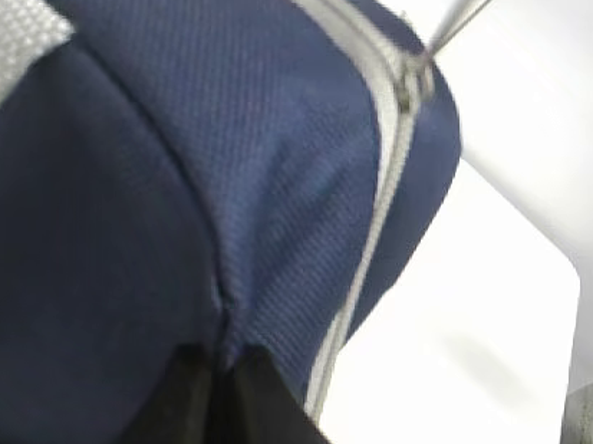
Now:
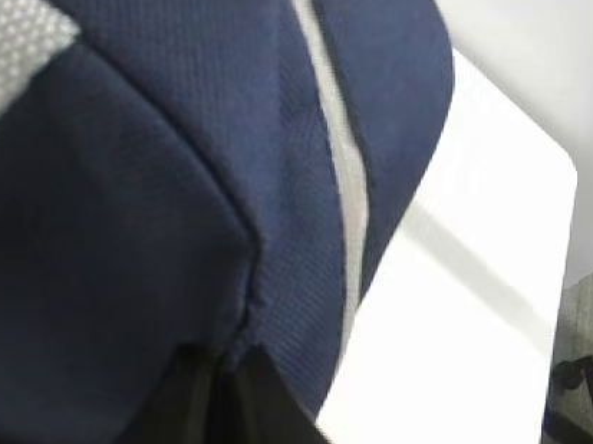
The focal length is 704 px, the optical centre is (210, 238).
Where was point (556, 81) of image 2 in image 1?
[559, 189]
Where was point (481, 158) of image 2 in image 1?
[487, 261]
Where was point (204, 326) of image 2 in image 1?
moved
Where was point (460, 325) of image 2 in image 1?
[467, 427]
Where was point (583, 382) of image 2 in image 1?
out of view
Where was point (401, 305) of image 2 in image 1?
[408, 404]
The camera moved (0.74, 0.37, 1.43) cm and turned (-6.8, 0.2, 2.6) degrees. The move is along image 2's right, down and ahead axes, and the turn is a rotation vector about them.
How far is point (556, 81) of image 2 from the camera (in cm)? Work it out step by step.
Same point in image 1: (559, 189)
Lens distortion: small
With the camera's turn undone = (559, 189) rotated by (6.8, -0.2, -2.6) degrees = (557, 88)
Parallax in y = 88 − 81 = 7 px, too small to triangulate
Depth ≈ 69.6 cm
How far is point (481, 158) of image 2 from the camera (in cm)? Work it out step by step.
Same point in image 1: (487, 261)
Lens distortion: small
With the camera's turn undone = (487, 261) rotated by (6.8, -0.2, -2.6) degrees = (484, 165)
Parallax in y = 165 − 158 = 7 px, too small to triangulate
Depth ≈ 60.9 cm
